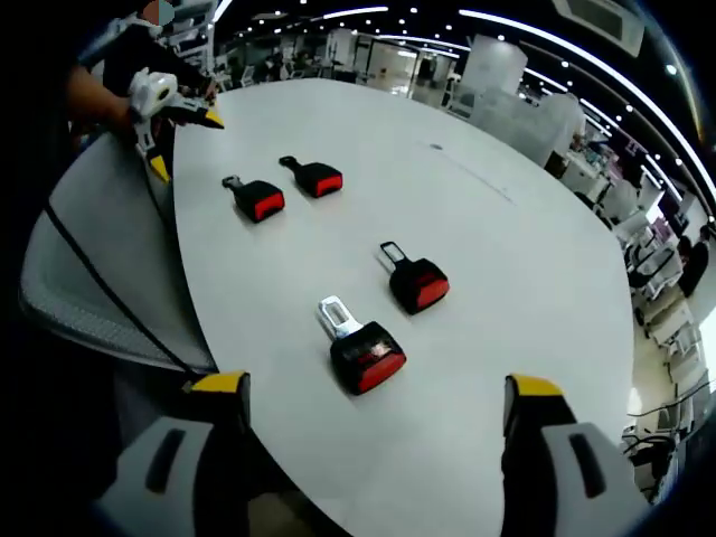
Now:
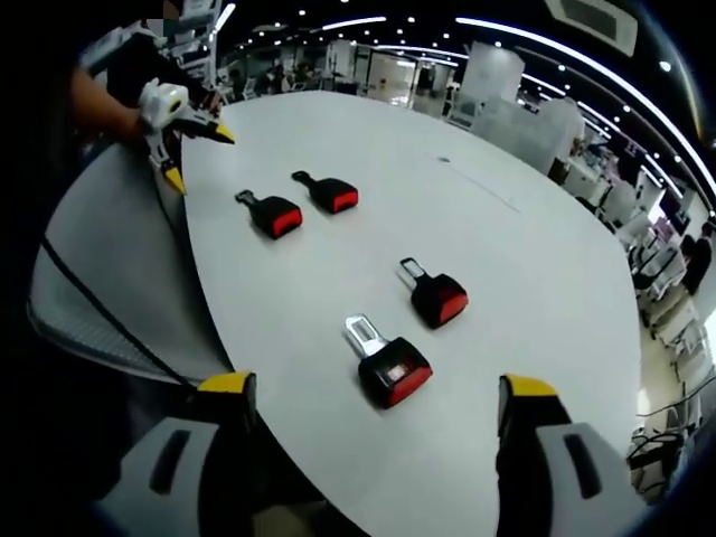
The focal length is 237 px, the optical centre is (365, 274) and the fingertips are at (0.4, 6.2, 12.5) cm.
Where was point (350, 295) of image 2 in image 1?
[328, 280]
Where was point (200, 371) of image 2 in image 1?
[182, 354]
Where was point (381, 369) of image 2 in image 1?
[351, 354]
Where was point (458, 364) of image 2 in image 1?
[436, 352]
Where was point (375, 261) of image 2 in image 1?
[355, 245]
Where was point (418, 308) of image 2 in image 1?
[396, 292]
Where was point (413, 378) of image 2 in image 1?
[385, 365]
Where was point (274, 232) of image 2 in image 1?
[256, 215]
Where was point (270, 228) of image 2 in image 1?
[252, 212]
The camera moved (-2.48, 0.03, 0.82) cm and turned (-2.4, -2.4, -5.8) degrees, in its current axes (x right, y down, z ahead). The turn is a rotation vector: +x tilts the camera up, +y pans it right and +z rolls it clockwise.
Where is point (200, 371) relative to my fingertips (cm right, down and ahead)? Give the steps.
In image 1: (182, 354)
Lens distortion: too large to triangulate
Depth by eye ≈ 16.2 cm
Right of the camera ≈ -14.8 cm
Down from the camera ≈ 8.8 cm
Offset = (right, down, depth) - fingertips = (-14.8, 8.8, 16.2) - (0.4, 6.2, 12.5) = (-15.2, 2.6, 3.7) cm
Would closing now pinch that exact spot? no
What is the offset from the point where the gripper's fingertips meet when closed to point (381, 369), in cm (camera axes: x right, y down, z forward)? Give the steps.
In image 1: (351, 354)
Lens distortion: too large to triangulate
Depth by eye ≈ 17.7 cm
Right of the camera ≈ 1.2 cm
Down from the camera ≈ 7.6 cm
Offset = (right, down, depth) - fingertips = (1.2, 7.6, 17.7) - (0.4, 6.2, 12.5) = (0.8, 1.4, 5.2) cm
Would closing now pinch that exact spot? no
